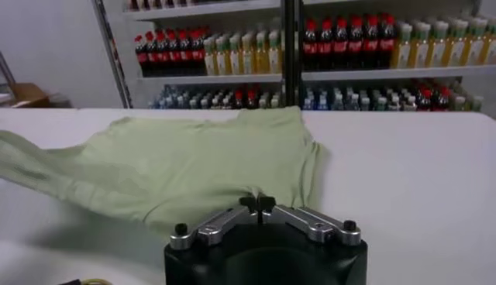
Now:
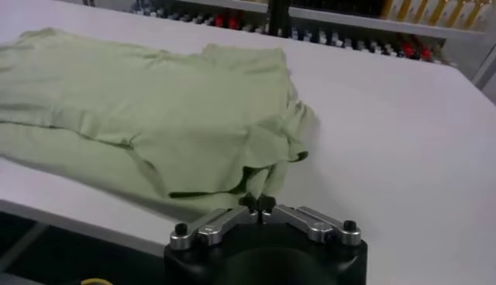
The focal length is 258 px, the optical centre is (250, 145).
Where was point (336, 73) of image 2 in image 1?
[362, 139]
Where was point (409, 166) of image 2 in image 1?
[465, 238]
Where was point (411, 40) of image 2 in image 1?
[427, 82]
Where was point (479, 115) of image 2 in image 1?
out of view
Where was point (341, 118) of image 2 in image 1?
[378, 190]
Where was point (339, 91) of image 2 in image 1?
[369, 159]
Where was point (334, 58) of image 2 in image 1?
[356, 123]
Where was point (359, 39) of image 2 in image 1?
[375, 89]
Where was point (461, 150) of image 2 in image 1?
out of view
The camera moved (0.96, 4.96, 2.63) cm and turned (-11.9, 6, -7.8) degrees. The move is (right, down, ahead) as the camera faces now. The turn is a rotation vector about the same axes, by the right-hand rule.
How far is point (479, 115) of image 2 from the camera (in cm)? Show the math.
In image 1: out of view, so can't triangulate
Depth ≈ 44.8 cm
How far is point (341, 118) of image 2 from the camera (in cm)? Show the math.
In image 1: (378, 190)
Lens distortion: small
With the camera's turn undone = (378, 190) rotated by (11.9, -6, 7.8) degrees = (341, 149)
Parallax in y = 149 - 118 = 31 px
Pixels from centre = 149 - 145 = 4 px
Depth = (focal length · move down - pixels from centre · move ahead) / parallax = (258 · 4.96 - 4 · 2.63) / 31 = (1279.68 - 10.52) / 31 = 1269.16 / 31 = 40.9 cm
